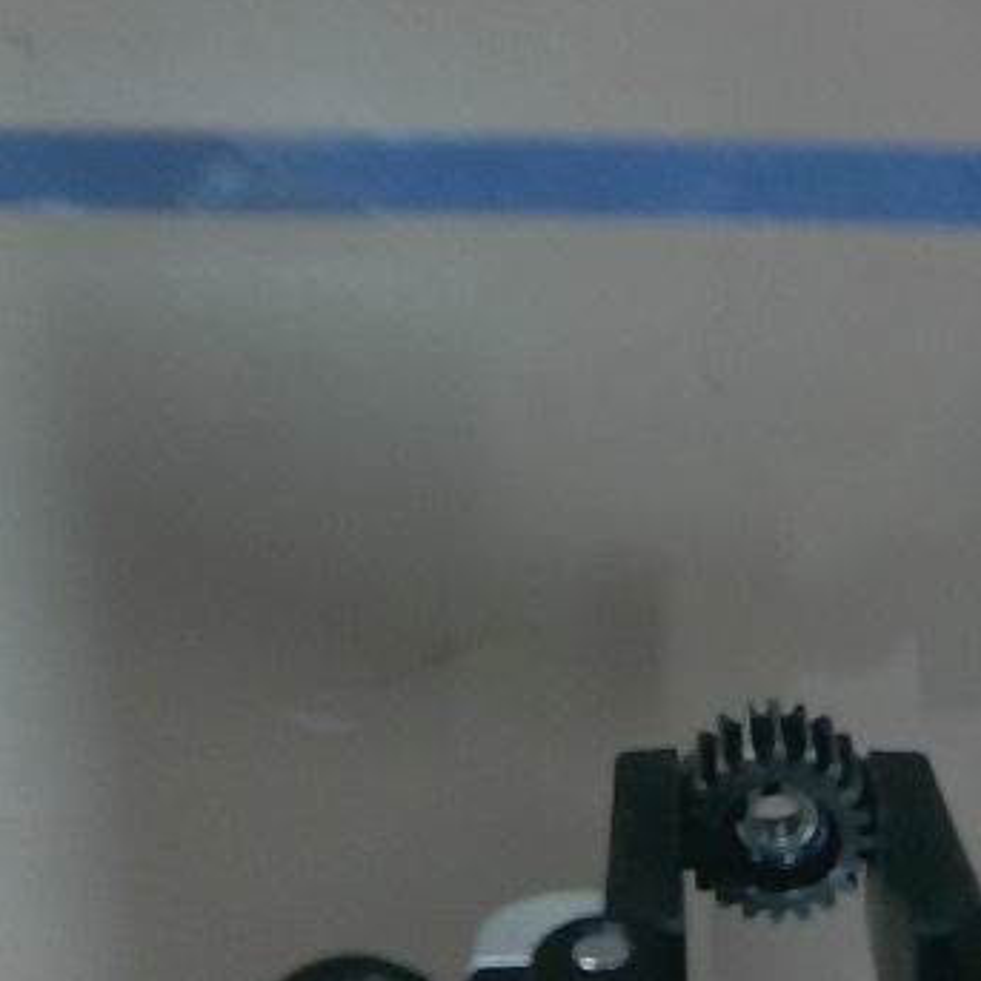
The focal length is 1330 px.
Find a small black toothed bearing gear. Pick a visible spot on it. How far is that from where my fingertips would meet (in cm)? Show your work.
Where the fingertips would meet: at (771, 832), depth ≈ 16.0 cm
Small black toothed bearing gear: at (779, 787), depth ≈ 14.8 cm
Forward = object depth - fingertip depth = 14.8 - 16.0 = -1.2 cm
Right of the fingertips ≈ 0.0 cm
Down from the fingertips ≈ -0.9 cm
Distance = √(forward² + right² + down²) = √((-1.2)² + 0.0² + (-0.9)²) = 1.5 cm
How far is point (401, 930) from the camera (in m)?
0.209
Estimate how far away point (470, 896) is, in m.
0.208
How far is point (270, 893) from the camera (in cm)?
20.7
